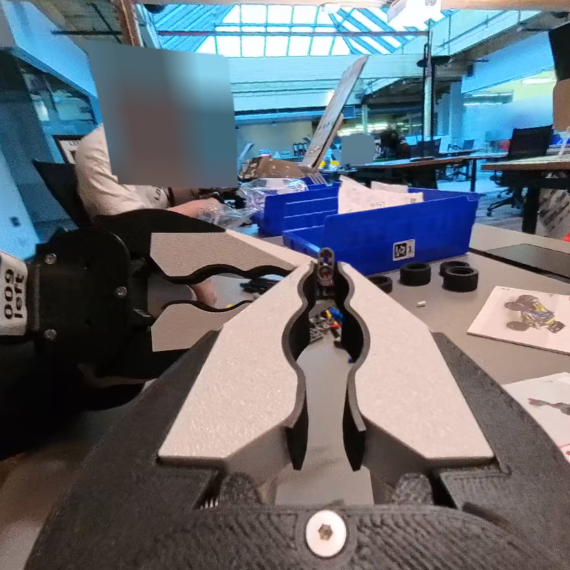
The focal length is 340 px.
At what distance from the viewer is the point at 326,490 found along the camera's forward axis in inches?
7.48

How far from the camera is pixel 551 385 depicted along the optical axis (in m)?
0.229

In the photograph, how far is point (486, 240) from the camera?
0.629m

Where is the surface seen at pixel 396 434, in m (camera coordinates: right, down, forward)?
(0.022, 0.030, 0.064)

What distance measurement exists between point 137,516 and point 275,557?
0.081ft

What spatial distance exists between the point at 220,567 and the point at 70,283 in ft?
0.606

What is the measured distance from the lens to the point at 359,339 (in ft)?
0.309

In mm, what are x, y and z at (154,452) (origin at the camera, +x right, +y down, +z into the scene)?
(-24, 32, 67)

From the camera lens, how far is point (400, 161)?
321.8 centimetres

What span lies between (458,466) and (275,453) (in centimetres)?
3.6

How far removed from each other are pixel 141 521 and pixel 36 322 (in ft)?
0.569

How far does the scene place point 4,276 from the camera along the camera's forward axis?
17.3 centimetres

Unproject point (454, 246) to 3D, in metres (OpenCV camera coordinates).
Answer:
(0.294, -0.065, 0.552)

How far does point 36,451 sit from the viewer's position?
0.864ft

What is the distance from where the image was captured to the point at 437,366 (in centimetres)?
7.8

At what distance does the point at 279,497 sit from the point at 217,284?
41.8 centimetres

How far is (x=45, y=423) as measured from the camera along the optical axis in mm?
272
